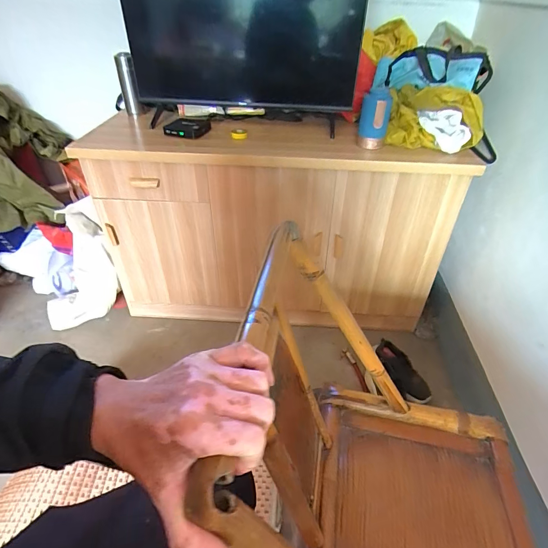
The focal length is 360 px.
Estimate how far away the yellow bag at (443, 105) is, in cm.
104.6
